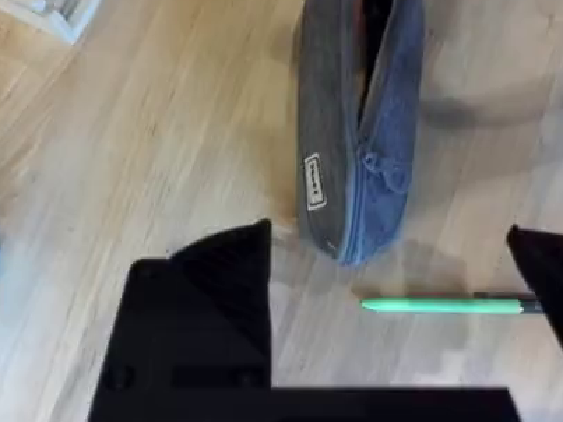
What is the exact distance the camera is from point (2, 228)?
40.0cm

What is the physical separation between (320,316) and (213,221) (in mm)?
110

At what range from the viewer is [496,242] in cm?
38.8

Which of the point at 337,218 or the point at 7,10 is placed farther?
the point at 7,10

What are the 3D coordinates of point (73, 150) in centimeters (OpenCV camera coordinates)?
(-16.7, -4.9, 40.7)

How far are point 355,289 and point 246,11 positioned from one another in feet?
0.79

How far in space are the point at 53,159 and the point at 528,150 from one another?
1.228 feet

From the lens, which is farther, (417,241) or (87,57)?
(87,57)

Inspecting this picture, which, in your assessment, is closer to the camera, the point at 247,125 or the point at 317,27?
the point at 317,27

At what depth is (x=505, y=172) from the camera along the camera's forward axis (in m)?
0.40

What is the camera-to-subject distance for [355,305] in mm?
384

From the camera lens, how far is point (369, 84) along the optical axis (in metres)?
0.33

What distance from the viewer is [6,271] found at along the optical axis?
39.6 centimetres

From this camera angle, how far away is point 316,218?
33.8 cm

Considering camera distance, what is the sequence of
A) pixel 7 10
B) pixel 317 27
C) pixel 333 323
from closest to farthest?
pixel 317 27 → pixel 333 323 → pixel 7 10

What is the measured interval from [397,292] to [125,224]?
21.7 cm

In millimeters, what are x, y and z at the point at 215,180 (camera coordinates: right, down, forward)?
(-52, -24, 400)

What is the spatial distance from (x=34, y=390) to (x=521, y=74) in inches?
17.70

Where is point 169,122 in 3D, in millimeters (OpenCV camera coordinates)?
(-90, -71, 408)

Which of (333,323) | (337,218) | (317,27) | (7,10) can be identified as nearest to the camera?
(337,218)

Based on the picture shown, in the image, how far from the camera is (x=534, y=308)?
371 millimetres

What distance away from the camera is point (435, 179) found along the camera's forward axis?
0.40 meters
